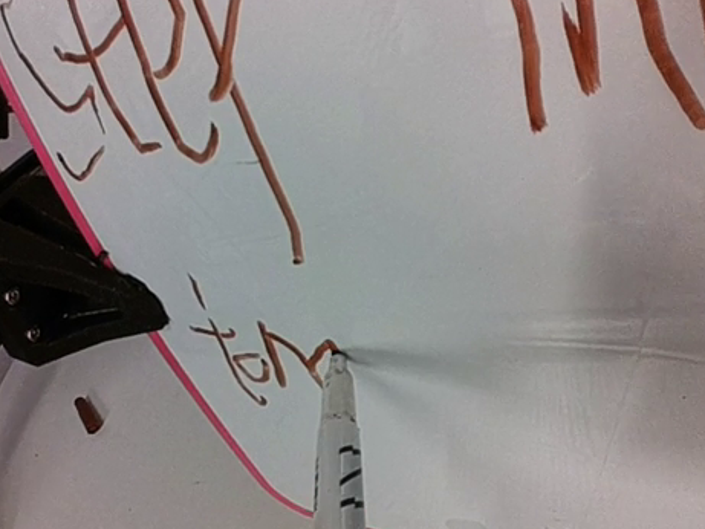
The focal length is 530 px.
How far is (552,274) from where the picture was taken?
0.101 m

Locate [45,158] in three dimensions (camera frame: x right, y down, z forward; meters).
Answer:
(-0.100, -0.036, 0.151)

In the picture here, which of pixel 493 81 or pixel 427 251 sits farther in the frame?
pixel 427 251

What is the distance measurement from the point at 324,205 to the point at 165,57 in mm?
49

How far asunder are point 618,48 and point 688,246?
39 mm

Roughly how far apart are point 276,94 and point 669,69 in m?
0.072

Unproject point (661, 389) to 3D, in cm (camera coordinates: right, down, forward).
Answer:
(7.1, 2.8, 10.5)

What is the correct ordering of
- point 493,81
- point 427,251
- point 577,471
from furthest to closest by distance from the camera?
point 577,471
point 427,251
point 493,81

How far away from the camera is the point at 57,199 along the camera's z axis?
0.613 feet

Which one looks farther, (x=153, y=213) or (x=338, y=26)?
(x=153, y=213)

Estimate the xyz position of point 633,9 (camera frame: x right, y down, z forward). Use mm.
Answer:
(41, -38, 64)

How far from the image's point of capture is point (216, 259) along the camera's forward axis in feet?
0.473

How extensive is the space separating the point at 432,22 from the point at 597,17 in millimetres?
27

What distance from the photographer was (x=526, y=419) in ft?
0.430

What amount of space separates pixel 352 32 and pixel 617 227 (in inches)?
2.31

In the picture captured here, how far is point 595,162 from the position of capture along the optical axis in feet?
0.271

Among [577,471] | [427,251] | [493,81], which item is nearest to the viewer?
[493,81]

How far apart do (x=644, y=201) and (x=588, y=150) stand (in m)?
0.014

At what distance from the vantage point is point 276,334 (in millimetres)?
155

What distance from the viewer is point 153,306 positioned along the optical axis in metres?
0.173

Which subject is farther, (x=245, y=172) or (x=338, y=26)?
(x=245, y=172)

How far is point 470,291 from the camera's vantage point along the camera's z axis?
11.3 centimetres

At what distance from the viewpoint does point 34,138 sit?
147mm
